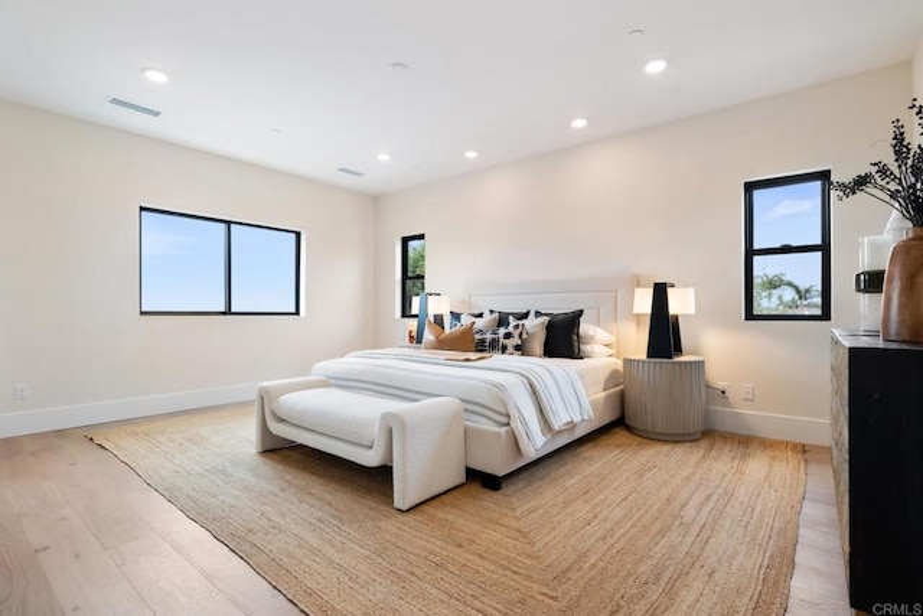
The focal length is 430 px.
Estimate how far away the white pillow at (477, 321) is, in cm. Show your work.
Edge pixels: (460, 322), (498, 321)
Actual span ≈ 38.0 cm
Apparent span = √((498 − 460)² + (322 − 321)²) = 38 px
Depth = focal length × actual span / apparent span = 430 × 38.0 / 38 = 430.0 cm
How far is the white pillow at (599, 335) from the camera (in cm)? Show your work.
Edge pixels: (579, 336), (615, 338)
Actual span ≈ 33.2 cm
Apparent span = √((615 − 579)² + (338 − 336)²) = 36 px
Depth = focal length × actual span / apparent span = 430 × 33.2 / 36 = 396.6 cm
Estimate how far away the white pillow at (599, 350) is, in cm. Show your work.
Edge pixels: (580, 351), (614, 350)
Actual span ≈ 31.3 cm
Apparent span = √((614 − 580)² + (351 − 350)²) = 34 px
Depth = focal length × actual span / apparent span = 430 × 31.3 / 34 = 395.9 cm
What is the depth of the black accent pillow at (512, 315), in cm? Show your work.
Edge pixels: (490, 312), (530, 311)
Actual span ≈ 40.0 cm
Apparent span = √((530 − 490)² + (312 − 311)²) = 40 px
Depth = focal length × actual span / apparent span = 430 × 40.0 / 40 = 430.0 cm
